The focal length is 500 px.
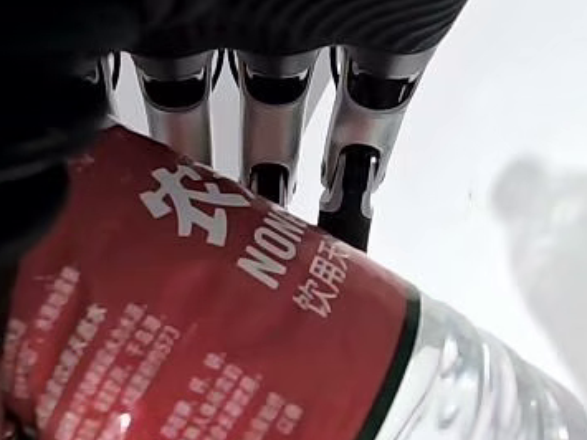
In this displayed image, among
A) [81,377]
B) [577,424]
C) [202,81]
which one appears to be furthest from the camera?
[202,81]

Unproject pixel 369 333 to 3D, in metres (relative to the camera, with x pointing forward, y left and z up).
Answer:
(0.090, -0.013, -0.020)

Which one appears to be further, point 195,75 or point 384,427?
point 195,75

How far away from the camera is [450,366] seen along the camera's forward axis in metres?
0.093

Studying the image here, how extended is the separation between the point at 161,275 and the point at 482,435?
2.47 inches

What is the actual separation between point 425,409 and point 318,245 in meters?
0.034

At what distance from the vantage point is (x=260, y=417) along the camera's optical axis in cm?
8.0

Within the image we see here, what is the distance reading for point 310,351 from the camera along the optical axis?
8.5 centimetres

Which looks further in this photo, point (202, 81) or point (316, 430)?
point (202, 81)

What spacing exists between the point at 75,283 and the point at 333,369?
0.046m

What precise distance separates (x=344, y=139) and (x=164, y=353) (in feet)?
0.264

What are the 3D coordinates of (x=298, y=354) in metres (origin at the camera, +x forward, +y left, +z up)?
(0.084, -0.001, -0.023)

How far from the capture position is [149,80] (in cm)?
12.6

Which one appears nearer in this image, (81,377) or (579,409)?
(81,377)

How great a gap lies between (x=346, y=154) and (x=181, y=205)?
0.202 ft

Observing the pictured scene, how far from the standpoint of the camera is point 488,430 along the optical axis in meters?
0.092

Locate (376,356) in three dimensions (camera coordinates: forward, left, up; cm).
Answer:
(8.8, -1.4, -2.4)

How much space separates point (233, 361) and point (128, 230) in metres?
0.029

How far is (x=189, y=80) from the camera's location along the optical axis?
0.124 m

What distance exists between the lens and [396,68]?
0.106 meters

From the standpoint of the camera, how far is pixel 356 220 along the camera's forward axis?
0.145 metres

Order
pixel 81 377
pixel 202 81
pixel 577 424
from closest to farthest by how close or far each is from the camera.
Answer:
pixel 81 377 → pixel 577 424 → pixel 202 81

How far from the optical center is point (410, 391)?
0.087 m
